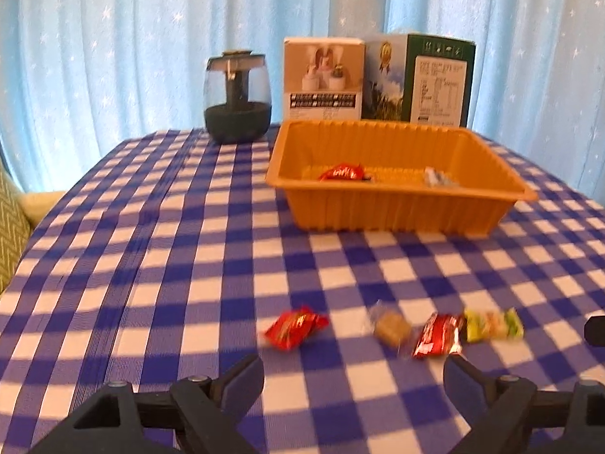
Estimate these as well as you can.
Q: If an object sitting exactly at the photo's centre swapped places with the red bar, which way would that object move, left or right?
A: right
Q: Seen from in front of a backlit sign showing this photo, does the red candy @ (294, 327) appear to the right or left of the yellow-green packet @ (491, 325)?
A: left
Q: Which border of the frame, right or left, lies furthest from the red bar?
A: left
